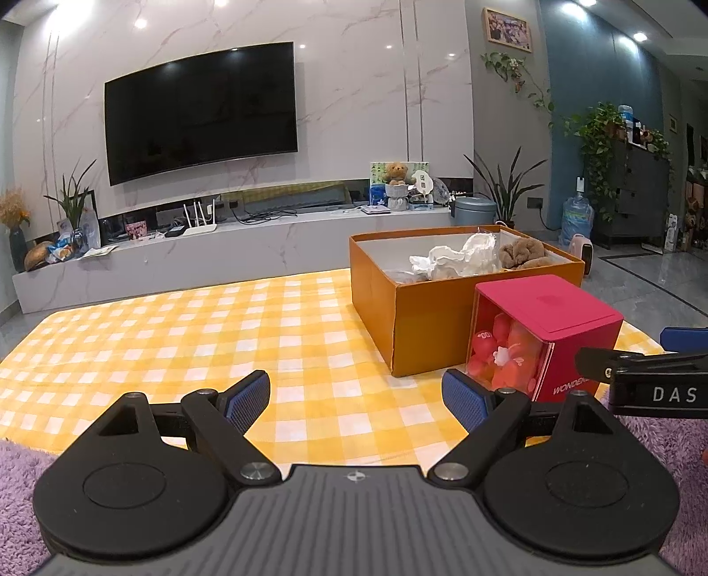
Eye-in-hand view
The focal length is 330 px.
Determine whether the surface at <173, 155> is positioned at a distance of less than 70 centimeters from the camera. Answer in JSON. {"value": false}
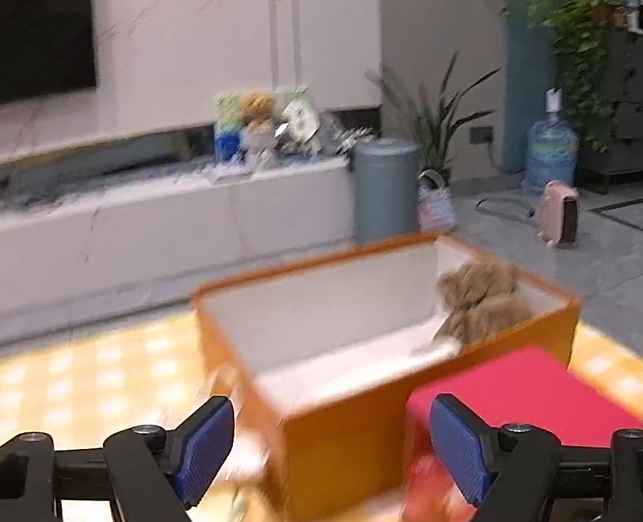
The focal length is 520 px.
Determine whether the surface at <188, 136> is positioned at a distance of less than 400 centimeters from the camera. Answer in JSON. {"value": true}
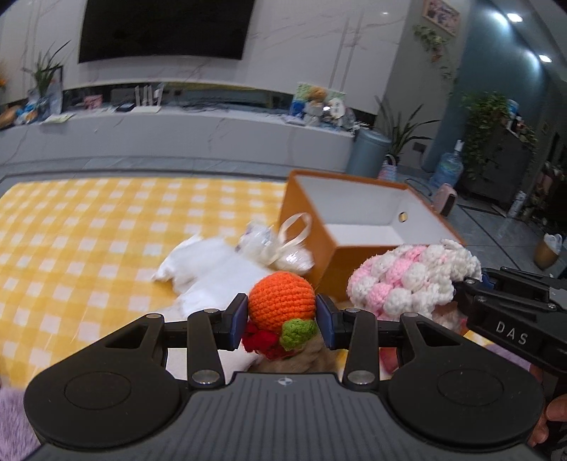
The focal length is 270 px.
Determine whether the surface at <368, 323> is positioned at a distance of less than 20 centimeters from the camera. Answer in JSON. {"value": true}
